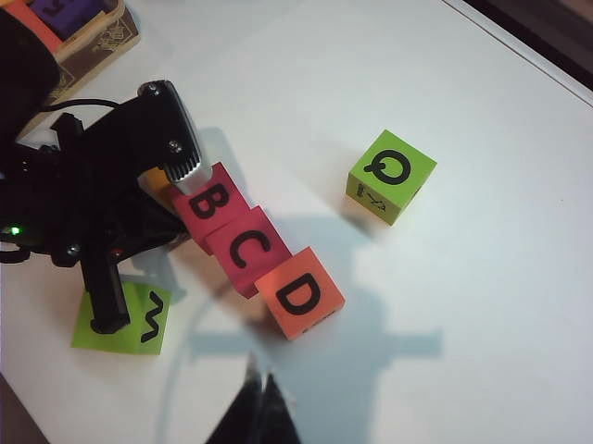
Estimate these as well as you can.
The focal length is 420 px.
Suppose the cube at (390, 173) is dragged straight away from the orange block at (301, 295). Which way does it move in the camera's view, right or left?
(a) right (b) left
(a) right
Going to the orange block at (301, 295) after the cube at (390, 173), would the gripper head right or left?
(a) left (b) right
(a) left
